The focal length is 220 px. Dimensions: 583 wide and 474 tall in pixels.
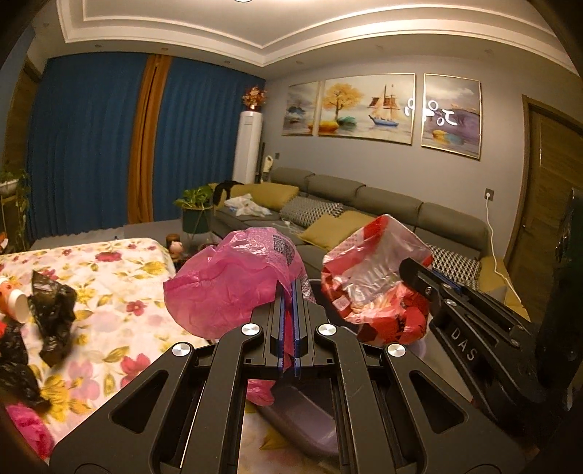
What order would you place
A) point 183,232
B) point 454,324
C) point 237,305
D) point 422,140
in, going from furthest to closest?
point 422,140, point 183,232, point 237,305, point 454,324

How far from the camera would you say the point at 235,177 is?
125.31 inches

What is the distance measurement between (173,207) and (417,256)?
3.169 meters

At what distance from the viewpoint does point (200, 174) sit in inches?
116.13

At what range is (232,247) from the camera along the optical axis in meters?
0.117

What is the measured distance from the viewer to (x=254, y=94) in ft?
9.308

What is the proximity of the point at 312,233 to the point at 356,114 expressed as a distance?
1.450 m

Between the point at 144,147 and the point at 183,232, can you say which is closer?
the point at 183,232

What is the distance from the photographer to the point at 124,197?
2.286 metres

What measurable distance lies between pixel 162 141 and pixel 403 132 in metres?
2.855

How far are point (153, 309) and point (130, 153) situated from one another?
9.330ft

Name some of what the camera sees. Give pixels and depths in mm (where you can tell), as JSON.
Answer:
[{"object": "potted plant", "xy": [195, 204], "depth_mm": 1214}, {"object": "crumpled pink plastic bag", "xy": [233, 284], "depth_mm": 114}, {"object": "grey bin", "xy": [302, 419]}, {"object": "floral cloth", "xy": [109, 291], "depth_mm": 294}, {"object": "cup", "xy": [14, 302]}]

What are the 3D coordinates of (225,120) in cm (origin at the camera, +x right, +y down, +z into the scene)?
(-94.5, -167.5, 291.5)

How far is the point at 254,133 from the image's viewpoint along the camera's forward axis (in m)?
2.998

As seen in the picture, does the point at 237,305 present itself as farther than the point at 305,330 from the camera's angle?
Yes

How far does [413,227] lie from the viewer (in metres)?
1.668

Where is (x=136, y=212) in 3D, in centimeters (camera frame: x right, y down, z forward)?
(-203.7, -27.4, 245.6)

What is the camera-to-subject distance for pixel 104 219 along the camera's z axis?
2.138m
